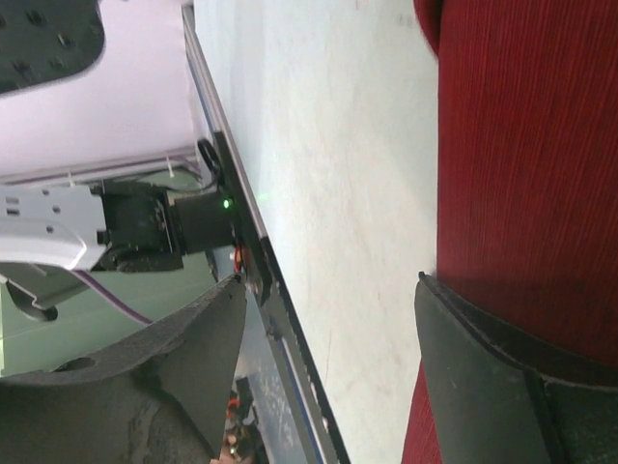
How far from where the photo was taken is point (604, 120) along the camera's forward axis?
0.245 ft

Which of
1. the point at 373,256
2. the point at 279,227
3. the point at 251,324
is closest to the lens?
the point at 373,256

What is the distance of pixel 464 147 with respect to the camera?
10.8cm

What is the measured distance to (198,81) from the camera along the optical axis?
573 mm

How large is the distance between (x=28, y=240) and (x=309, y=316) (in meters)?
0.237

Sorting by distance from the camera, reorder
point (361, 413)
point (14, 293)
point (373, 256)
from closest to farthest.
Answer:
point (373, 256) → point (361, 413) → point (14, 293)

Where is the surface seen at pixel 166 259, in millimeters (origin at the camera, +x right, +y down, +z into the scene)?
(-141, 27, 423)

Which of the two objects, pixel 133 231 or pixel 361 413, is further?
pixel 133 231

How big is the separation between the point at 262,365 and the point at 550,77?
0.560m

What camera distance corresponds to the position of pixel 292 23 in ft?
0.711

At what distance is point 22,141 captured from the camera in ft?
2.182

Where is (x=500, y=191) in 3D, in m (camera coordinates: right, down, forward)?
(0.048, -0.010, 0.101)

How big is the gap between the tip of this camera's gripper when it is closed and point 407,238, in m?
0.034

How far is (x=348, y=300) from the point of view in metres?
0.230

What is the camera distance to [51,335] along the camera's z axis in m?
1.539

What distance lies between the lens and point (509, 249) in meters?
0.103

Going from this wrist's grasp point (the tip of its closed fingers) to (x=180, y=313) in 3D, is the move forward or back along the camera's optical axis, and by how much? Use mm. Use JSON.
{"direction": "back", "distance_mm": 45}

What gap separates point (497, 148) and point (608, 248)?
34mm

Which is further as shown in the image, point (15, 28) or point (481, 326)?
point (15, 28)

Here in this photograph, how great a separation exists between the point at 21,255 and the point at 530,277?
0.392m

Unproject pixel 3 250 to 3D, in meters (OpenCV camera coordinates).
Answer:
(-0.246, 0.015, 0.348)

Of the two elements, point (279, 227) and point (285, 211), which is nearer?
point (285, 211)

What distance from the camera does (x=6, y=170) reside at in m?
0.701

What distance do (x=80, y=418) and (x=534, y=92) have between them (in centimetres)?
9.9

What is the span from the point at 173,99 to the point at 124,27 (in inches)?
5.53

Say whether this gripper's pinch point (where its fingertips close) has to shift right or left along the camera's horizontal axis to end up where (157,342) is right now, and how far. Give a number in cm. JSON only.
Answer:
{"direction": "left", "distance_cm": 3.9}

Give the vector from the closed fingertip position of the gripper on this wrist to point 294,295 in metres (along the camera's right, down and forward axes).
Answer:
(-0.020, 0.035, 0.194)
